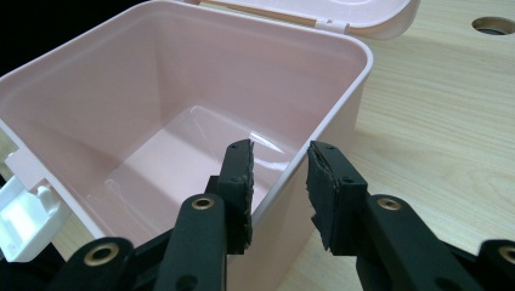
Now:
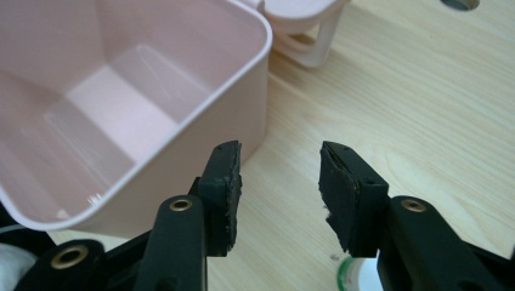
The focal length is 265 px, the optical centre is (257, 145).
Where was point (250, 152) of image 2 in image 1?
hidden
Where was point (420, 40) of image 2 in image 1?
[474, 65]
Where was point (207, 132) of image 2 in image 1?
hidden
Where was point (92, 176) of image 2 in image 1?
hidden
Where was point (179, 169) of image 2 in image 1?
[292, 205]
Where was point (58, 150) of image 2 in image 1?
[119, 218]
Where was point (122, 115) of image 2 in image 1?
[182, 174]
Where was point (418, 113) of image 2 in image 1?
[506, 132]
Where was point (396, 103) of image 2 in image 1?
[475, 126]
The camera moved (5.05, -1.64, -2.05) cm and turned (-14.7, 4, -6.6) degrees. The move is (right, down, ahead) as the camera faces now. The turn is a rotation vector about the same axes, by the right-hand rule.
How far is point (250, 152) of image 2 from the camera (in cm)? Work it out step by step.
Same point in image 1: hidden, so can't triangulate
Estimated depth ≈ 24.6 cm
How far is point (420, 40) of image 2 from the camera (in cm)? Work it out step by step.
Same point in image 1: (474, 65)
Lens distortion: small
Without the rotation = (474, 65) rotated by (14.7, -4, 6.6) degrees = (477, 17)
Disparity in x = 477 - 420 = 57 px
Pixels from centre = 477 - 257 = 220 px
Depth = (focal length * move right - pixels from centre * move ahead) / disparity = (265 * 5.05 - 220 * (-2.05)) / 57 = (1338.25 - (-451)) / 57 = 1789.25 / 57 = 31.4 cm
